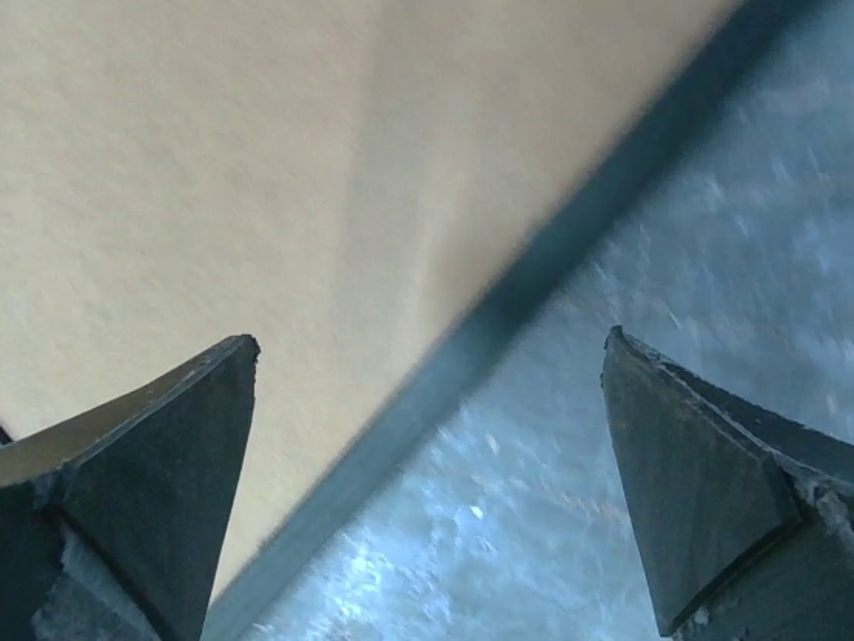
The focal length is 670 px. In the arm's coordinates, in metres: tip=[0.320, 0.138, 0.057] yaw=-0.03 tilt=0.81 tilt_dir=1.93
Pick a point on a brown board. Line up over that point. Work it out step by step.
Brown board: at (176, 124)
Going straight down, the gripper lands at: (494, 306)
Error right in the picture: about -0.107 m
Error up in the picture: about 0.055 m
Picture right, in the arm's axes = (cos(yaw), sin(yaw)) = (cos(-0.03), sin(-0.03)) = (1.000, -0.030)
Picture up, in the arm's axes = (-sin(yaw), cos(yaw)) = (0.030, 1.000)
Move = error right * picture right + error up * picture up = -0.107 * (1.000, -0.030) + 0.055 * (0.030, 1.000) = (-0.105, 0.058) m
New position = tip + move = (0.320, 0.138) + (-0.105, 0.058) = (0.215, 0.196) m
Distance to move = sqrt((-0.105)^2 + 0.058^2) = 0.120 m
Lined up before the move (within 0.02 m)? 0.120 >= 0.02, so no
